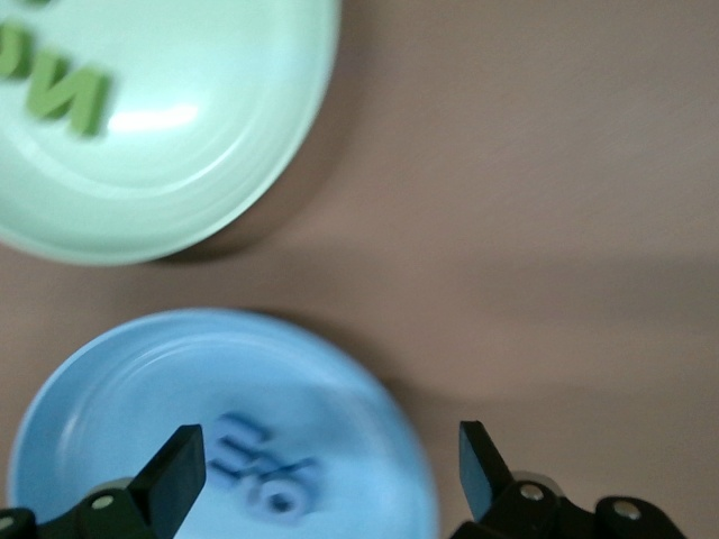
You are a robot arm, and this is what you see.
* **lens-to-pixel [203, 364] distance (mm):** 213
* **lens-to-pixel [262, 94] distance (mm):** 193
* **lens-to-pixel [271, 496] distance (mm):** 219
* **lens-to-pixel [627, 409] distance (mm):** 205
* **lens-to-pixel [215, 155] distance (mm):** 198
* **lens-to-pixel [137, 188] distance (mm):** 203
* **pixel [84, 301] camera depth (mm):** 218
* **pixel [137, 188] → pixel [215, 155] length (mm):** 41
